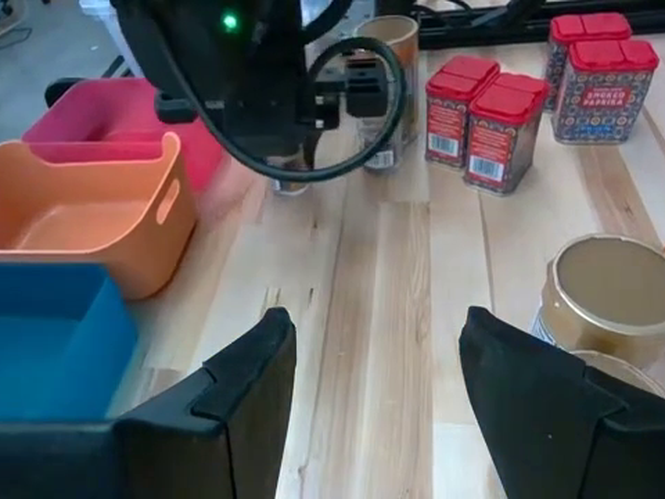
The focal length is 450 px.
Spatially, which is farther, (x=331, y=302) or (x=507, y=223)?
(x=507, y=223)

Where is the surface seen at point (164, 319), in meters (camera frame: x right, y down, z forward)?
(-0.137, 0.057, 0.364)

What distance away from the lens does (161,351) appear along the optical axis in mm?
343

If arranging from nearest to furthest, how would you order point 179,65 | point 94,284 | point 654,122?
point 179,65 < point 94,284 < point 654,122

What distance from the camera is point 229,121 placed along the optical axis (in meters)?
0.280

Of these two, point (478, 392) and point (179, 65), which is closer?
point (478, 392)

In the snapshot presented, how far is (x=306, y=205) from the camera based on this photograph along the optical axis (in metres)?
0.431

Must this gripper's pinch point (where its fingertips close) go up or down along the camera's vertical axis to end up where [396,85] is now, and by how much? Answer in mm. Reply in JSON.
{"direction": "up", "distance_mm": 137}

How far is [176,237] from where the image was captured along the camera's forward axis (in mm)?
386

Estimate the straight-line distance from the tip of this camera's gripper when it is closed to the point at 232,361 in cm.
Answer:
4.3

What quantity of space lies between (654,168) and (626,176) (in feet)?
0.092

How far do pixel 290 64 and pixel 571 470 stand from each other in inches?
10.57

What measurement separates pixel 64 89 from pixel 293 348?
635 millimetres

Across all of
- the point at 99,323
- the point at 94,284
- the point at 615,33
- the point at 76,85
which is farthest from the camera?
the point at 76,85

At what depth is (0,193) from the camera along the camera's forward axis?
0.429m

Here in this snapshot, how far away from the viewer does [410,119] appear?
1.501 feet

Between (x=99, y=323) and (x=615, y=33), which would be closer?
(x=99, y=323)

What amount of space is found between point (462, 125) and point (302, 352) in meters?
0.245

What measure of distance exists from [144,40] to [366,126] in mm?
241

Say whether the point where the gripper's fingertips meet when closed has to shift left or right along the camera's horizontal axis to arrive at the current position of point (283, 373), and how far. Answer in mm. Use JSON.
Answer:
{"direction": "left", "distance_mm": 20}

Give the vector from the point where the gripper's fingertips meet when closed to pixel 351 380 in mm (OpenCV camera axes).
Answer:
(2, 69, 197)

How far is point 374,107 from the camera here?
333 millimetres

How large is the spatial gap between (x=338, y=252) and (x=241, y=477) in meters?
0.322

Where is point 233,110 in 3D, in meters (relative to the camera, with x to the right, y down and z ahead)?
(-0.062, -0.087, 0.281)

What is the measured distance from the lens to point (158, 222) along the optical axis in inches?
13.96

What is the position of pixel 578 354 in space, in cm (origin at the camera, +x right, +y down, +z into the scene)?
(10.3, 4.4, 18.5)

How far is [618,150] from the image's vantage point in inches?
16.72
